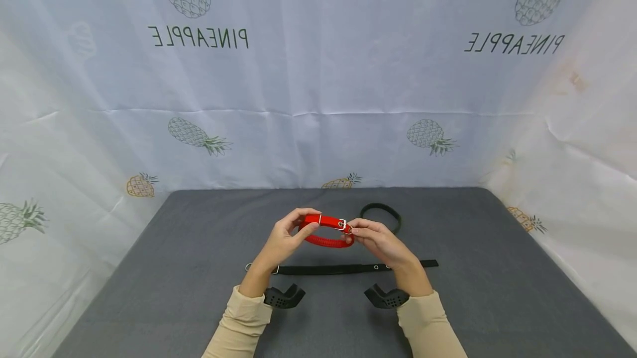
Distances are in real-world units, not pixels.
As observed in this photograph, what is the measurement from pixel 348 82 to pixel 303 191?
377mm

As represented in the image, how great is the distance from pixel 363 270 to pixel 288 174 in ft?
1.162

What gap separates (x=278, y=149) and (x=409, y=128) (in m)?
0.349

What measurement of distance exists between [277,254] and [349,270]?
0.217m

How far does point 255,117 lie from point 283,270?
0.398 m

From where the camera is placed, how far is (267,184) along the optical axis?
2.354 feet

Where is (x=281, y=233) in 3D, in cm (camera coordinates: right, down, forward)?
(-6.2, 10.1, 37.9)

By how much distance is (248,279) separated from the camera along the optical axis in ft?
1.174

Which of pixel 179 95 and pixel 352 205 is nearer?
pixel 179 95

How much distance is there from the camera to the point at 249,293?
353 millimetres

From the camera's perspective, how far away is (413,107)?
1.806 ft

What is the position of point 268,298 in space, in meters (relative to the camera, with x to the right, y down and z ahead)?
(-0.080, 0.211, 0.363)

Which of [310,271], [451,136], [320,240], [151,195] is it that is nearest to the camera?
[320,240]

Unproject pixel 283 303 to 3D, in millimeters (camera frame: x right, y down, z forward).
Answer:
(-57, 220, 362)

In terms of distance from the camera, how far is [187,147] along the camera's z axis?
611mm

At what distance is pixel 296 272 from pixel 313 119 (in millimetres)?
396

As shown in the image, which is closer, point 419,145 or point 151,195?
point 419,145

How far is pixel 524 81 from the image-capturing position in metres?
0.493

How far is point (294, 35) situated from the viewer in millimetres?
421

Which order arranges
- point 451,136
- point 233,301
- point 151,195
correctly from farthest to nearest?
1. point 151,195
2. point 451,136
3. point 233,301

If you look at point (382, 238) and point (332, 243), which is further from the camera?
point (332, 243)

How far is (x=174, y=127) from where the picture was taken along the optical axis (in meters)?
0.568

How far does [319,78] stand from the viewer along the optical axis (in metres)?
0.481
